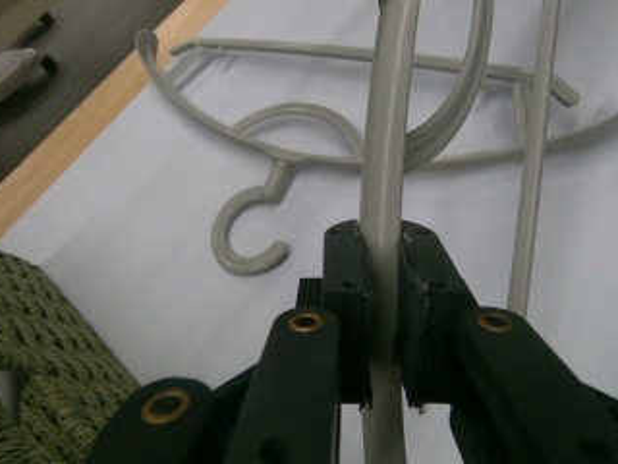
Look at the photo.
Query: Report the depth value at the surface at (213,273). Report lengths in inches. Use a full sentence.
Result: In this image, the depth of the surface at (213,273) is roughly 11.3 inches.
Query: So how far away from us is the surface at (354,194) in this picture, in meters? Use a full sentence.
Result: Measured from the camera, the surface at (354,194) is 0.280 meters away.
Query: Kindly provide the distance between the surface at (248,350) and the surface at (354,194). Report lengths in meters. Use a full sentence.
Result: distance from the surface at (248,350) to the surface at (354,194) is roughly 0.120 meters
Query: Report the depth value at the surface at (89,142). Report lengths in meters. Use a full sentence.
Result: Relative to the camera, the surface at (89,142) sits at a depth of 0.419 meters.
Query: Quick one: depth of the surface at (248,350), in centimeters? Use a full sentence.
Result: The surface at (248,350) appears at a camera distance of 25.4 centimeters.
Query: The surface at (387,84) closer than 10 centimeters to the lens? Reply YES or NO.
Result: YES
